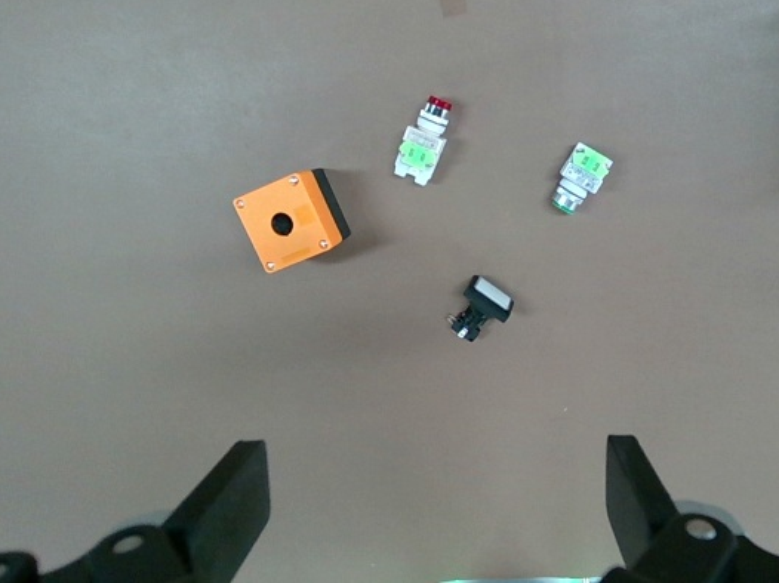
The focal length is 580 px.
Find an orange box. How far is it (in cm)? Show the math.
Pixel: (292, 219)
Edges: (251, 238), (335, 200)
Span in pixels = sqrt((335 - 251)^2 + (238 - 200)^2) = 92 px
Actual span ≈ 8.6 cm
Distance = focal length * actual span / span in pixels = 580 * 8.6 / 92 = 54.2 cm
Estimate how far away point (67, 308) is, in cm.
63.5
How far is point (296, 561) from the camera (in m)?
0.682
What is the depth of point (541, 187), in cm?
56.8
